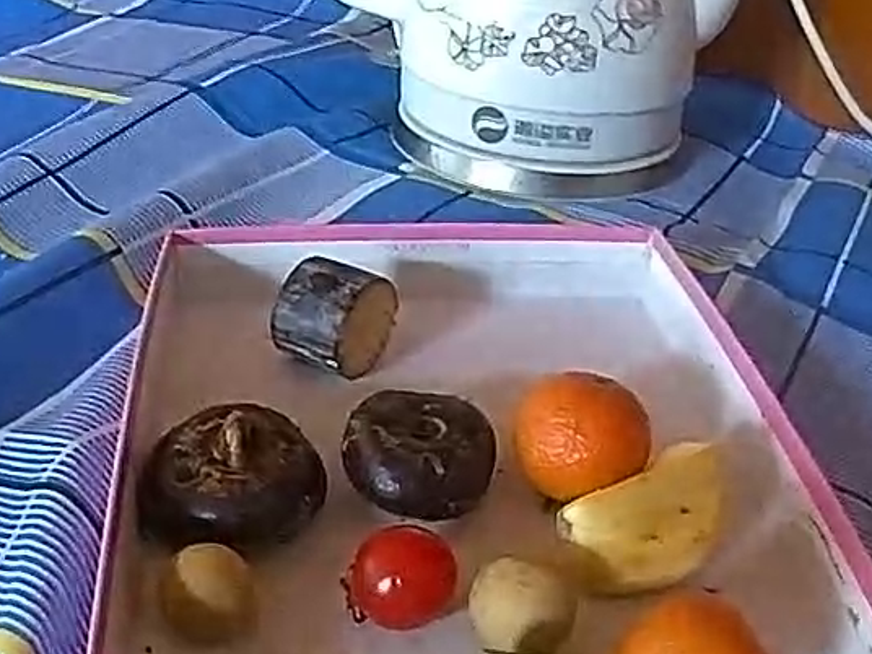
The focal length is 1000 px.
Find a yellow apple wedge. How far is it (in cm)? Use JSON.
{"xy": [648, 518], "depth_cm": 24.1}
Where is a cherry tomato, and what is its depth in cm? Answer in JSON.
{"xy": [404, 575], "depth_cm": 23.3}
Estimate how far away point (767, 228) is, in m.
0.440
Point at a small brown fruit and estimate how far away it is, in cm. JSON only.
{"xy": [521, 602], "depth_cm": 22.3}
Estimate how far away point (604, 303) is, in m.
0.373
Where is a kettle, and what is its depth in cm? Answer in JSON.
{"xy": [542, 5], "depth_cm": 41.0}
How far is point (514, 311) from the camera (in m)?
0.366
